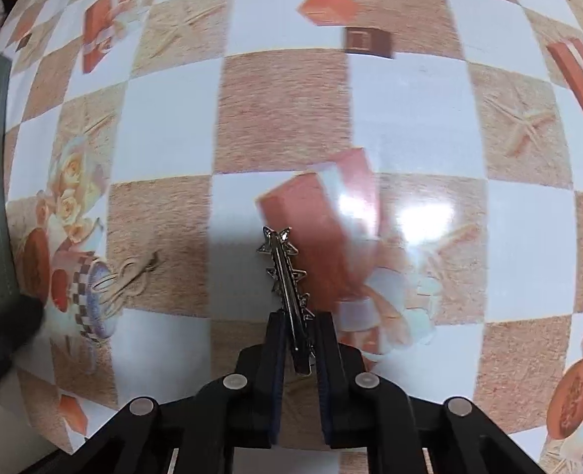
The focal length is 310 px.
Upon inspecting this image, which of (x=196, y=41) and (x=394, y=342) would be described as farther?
(x=196, y=41)

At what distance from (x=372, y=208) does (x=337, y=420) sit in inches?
3.49

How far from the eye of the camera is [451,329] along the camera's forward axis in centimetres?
11.9

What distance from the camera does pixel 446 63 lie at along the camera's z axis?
125 millimetres

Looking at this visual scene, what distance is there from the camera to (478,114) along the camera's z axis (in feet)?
0.399

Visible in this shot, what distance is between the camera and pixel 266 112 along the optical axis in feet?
0.446

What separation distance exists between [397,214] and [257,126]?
2.94 inches

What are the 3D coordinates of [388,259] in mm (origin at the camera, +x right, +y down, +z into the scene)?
(41, 9, 125)

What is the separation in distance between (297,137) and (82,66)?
0.177m

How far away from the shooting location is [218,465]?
0.148 ft

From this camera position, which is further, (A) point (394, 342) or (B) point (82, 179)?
(B) point (82, 179)

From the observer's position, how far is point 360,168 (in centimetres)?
12.9

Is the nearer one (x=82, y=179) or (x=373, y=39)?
(x=373, y=39)

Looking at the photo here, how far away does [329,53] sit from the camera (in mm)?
133

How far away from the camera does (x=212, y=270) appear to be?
136 millimetres

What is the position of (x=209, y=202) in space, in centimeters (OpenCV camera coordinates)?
(-3.8, -1.6, 13.8)

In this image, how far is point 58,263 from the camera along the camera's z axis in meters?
0.151

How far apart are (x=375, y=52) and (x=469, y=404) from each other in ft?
0.501

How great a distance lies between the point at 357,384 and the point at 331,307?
0.057 metres

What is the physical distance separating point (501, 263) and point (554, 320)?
0.051 m

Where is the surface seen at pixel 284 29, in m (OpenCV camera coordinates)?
(-0.004, -0.112, 0.137)
